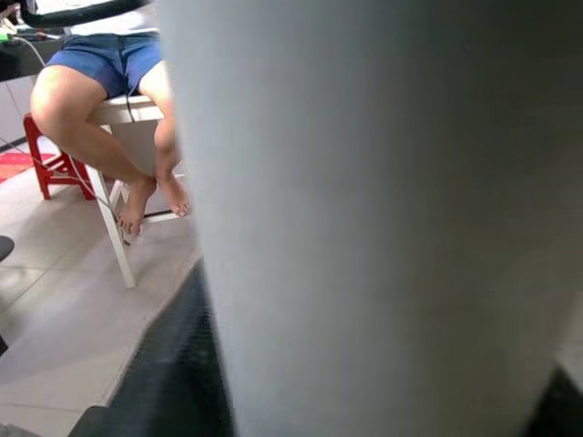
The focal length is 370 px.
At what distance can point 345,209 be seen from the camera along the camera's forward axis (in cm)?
5.0

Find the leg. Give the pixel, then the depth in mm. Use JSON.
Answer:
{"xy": [364, 219], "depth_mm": 50}

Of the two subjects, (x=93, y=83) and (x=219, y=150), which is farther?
(x=93, y=83)

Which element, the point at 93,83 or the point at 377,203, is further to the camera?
the point at 93,83

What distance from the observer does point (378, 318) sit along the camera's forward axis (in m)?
0.053

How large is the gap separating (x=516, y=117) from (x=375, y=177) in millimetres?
18

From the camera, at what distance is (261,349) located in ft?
0.202

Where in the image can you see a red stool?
[55,163]

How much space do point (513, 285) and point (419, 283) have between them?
1.4 centimetres

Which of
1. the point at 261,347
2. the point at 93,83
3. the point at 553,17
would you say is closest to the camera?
the point at 553,17

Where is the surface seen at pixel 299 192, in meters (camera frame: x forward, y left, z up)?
(0.051, -0.001, 0.003)

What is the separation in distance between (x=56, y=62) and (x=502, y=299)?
1.215m

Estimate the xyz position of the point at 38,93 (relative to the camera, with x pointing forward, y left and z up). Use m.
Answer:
(0.935, 0.634, 0.302)

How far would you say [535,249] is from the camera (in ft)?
0.166

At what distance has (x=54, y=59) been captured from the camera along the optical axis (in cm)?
99.3

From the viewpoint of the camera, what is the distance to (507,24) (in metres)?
0.040

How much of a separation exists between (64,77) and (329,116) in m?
1.119

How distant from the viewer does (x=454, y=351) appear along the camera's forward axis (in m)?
0.055

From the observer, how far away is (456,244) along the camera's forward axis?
0.050 meters
